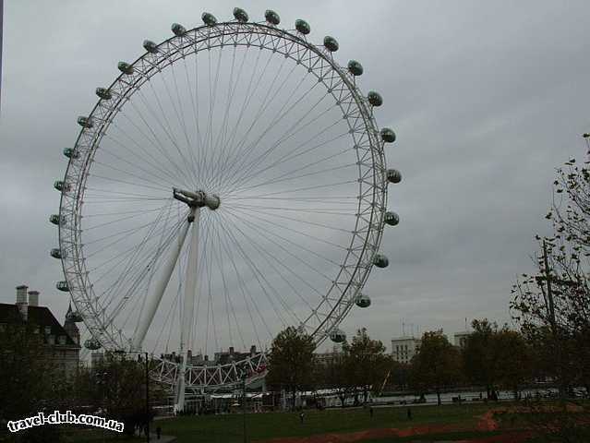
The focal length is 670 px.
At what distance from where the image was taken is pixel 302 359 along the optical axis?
73.8 meters

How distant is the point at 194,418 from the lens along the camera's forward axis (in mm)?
61594

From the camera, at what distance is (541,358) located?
1498 cm

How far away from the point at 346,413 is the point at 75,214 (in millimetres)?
30491

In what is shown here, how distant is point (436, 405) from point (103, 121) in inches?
1689

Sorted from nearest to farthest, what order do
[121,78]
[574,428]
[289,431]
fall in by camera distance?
[574,428], [289,431], [121,78]

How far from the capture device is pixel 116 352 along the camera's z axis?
54031mm

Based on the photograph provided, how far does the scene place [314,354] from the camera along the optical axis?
75438mm

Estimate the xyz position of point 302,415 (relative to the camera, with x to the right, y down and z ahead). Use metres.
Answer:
(0.55, 14.52, 49.88)

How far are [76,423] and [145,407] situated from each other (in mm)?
14743

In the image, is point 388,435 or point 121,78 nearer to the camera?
point 388,435

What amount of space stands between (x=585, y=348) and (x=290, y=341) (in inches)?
2419

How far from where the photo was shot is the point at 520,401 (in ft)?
57.6

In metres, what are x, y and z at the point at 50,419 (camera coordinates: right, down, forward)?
(-10.52, 8.52, 28.70)

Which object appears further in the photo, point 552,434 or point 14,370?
point 14,370

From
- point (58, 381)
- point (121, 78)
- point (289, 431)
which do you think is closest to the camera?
point (58, 381)

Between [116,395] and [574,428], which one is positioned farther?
[116,395]

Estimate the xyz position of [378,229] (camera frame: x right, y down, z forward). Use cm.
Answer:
(629, 59, 5053)

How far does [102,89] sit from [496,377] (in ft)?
163

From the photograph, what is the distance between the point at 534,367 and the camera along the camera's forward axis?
642 inches

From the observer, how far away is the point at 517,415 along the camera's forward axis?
15109 mm

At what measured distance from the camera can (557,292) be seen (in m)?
14.0

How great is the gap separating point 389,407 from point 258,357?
15.0 metres
